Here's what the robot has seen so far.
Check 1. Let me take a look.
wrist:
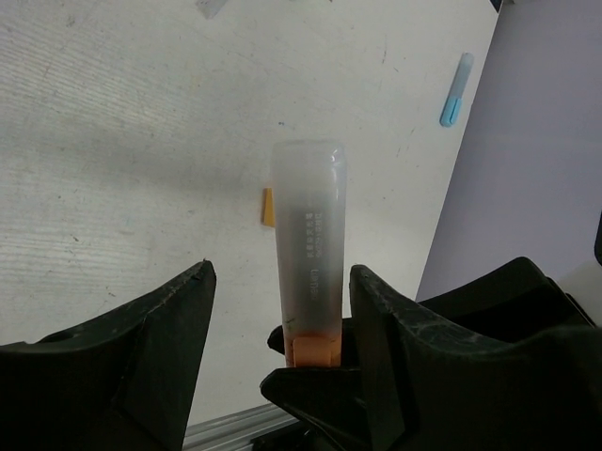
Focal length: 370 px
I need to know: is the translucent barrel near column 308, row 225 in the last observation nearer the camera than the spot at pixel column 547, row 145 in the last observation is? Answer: yep
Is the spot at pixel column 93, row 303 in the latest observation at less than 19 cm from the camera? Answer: nope
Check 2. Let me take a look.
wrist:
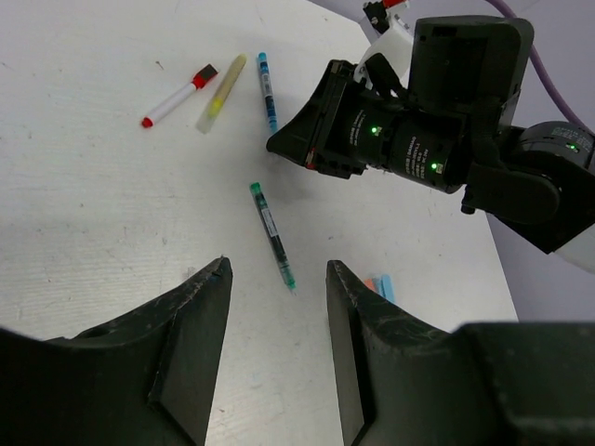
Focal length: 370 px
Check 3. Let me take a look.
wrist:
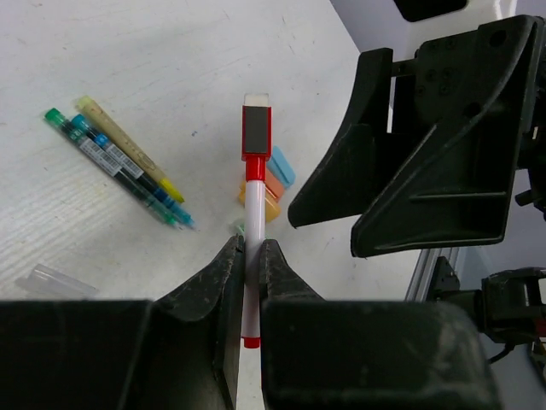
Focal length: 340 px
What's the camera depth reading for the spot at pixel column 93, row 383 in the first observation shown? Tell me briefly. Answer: Close to 6.1 cm.
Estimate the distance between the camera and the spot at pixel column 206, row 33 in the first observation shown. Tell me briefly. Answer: Looks like 30.4 cm.
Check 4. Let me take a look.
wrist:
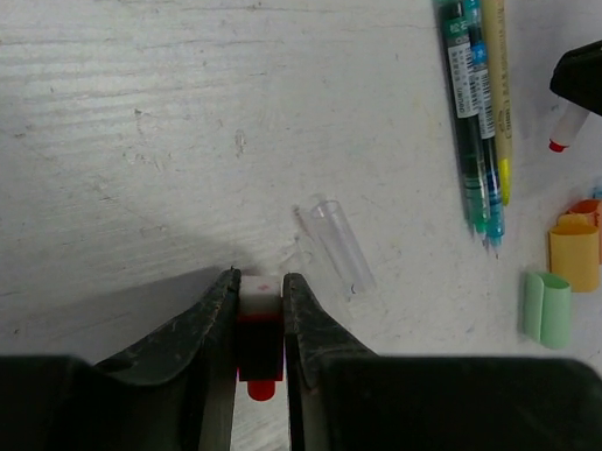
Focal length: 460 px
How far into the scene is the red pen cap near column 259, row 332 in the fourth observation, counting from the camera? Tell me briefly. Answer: Maybe 12.8 cm.
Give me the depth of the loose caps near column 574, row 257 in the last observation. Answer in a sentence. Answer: It's 26.6 cm away.
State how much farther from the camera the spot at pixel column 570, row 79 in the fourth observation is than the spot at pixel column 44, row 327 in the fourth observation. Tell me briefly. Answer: Roughly 8.6 cm farther from the camera.
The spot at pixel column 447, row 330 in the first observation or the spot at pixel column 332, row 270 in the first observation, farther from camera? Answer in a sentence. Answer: The spot at pixel column 332, row 270 in the first observation is farther.
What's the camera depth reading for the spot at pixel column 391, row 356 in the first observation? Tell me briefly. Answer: Roughly 7.9 cm.
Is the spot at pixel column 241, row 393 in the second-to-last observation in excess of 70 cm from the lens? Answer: nope
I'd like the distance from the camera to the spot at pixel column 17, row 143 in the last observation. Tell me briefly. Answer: Somewhere near 11.0 cm.
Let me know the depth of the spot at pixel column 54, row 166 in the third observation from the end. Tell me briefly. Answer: Approximately 27.9 cm.
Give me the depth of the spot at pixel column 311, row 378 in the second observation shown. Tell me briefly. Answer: Roughly 36.5 cm.
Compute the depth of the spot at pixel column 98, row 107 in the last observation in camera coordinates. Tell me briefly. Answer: Roughly 12.0 cm.
